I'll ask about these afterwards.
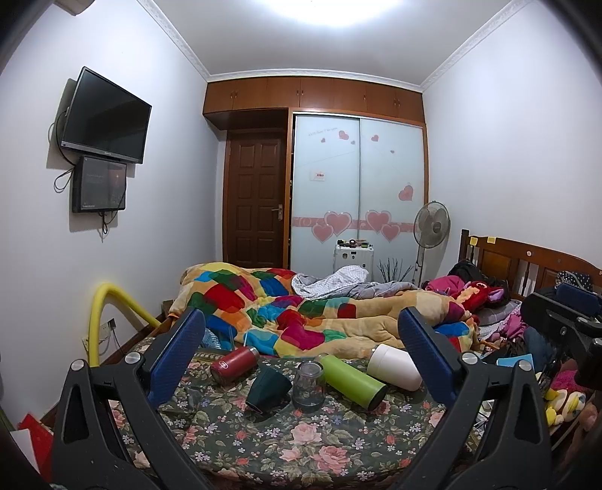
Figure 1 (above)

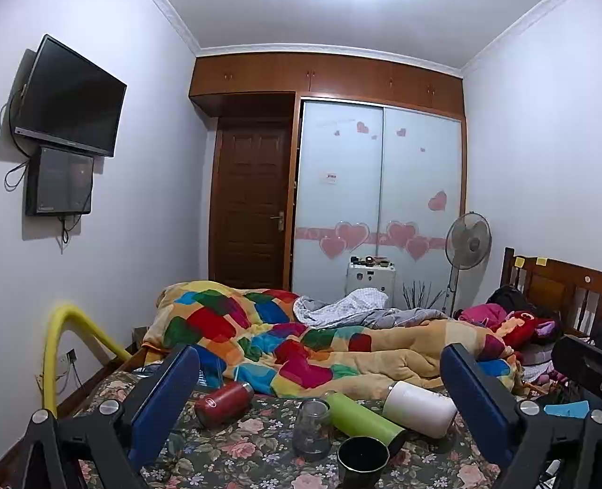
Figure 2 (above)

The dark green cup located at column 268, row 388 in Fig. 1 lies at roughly 37.8 cm from the camera.
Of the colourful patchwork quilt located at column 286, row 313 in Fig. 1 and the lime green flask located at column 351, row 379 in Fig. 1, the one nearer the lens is the lime green flask.
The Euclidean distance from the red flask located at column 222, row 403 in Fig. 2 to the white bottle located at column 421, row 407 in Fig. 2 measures 36.3 cm.
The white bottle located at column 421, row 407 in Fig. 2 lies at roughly 42.1 cm from the camera.
